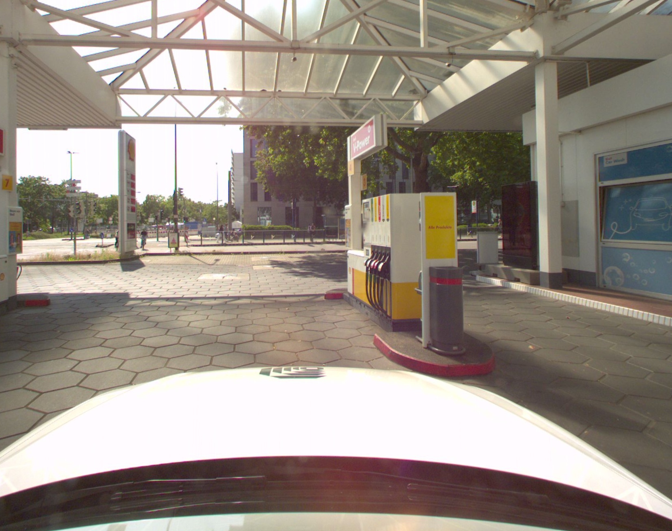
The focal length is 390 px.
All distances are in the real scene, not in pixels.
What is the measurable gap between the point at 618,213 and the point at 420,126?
7.01 meters

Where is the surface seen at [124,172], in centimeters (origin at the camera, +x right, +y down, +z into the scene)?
(-1019, -437, 1729)

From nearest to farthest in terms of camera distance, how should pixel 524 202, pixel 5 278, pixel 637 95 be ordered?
1. pixel 5 278
2. pixel 637 95
3. pixel 524 202

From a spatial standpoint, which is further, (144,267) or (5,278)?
(144,267)

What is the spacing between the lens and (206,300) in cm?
799

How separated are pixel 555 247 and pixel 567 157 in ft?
7.18

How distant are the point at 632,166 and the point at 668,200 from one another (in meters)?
0.89

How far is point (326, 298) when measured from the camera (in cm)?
826

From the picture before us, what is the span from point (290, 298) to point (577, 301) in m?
5.42

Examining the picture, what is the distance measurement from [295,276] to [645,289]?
8.03 metres

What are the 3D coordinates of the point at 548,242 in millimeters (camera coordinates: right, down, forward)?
(4412, -541, 8988)

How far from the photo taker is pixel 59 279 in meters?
10.7

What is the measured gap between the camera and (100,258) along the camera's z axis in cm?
1559

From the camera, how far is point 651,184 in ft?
26.2

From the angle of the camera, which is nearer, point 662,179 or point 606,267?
point 662,179

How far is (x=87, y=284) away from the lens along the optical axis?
9.69 metres

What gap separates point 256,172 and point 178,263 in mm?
55800

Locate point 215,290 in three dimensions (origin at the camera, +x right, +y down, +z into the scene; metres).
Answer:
(-2.96, 0.59, 9.29)

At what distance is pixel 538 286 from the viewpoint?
9.17 metres

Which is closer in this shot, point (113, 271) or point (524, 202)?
point (524, 202)

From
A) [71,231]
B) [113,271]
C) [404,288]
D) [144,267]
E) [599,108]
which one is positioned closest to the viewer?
[404,288]

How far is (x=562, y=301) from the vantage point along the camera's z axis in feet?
26.7

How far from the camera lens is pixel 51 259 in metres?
15.1
